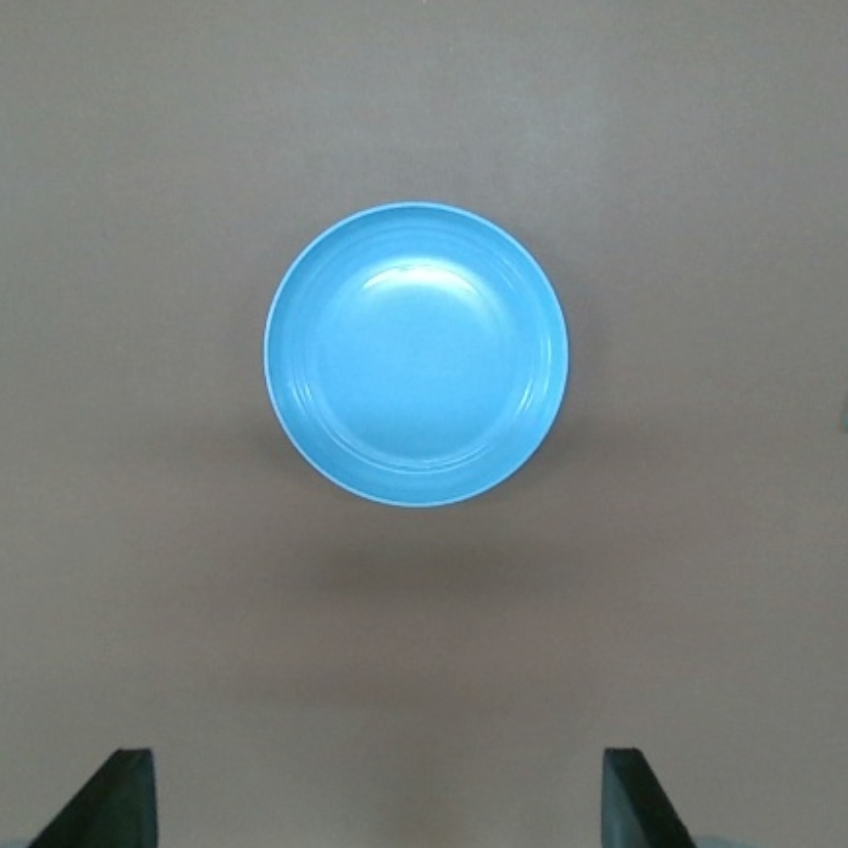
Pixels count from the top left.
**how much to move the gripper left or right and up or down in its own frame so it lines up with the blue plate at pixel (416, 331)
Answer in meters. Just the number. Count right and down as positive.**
(0.001, -0.129)

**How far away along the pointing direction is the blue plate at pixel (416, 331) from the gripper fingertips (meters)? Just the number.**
0.355

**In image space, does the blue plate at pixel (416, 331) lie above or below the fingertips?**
above

